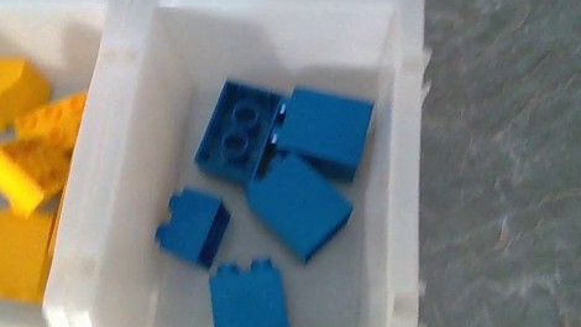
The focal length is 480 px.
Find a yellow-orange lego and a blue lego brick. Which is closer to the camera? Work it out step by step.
Yellow-orange lego: at (8, 87), depth: about 26.2 cm
Blue lego brick: at (249, 299), depth: about 20.9 cm
Depths: 20.9 < 26.2
Answer: blue lego brick
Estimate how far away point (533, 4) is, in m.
0.263
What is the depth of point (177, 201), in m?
0.232
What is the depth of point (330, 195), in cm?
21.6
